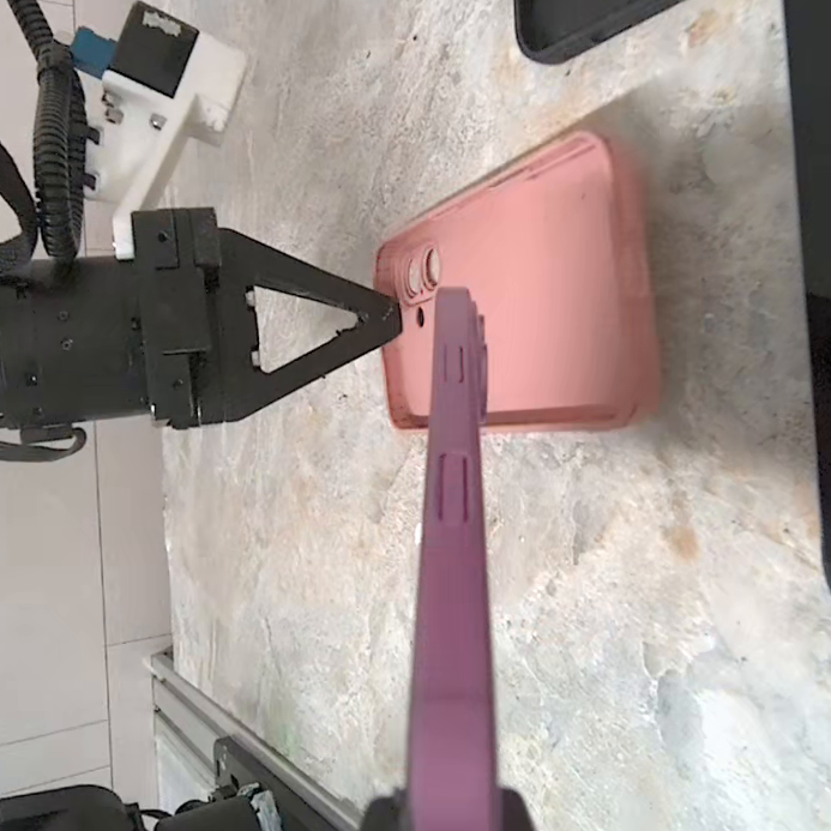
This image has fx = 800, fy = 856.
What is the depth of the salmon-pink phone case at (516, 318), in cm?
24.1
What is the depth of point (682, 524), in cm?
21.7
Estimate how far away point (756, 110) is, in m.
0.194
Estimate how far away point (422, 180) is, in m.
0.322
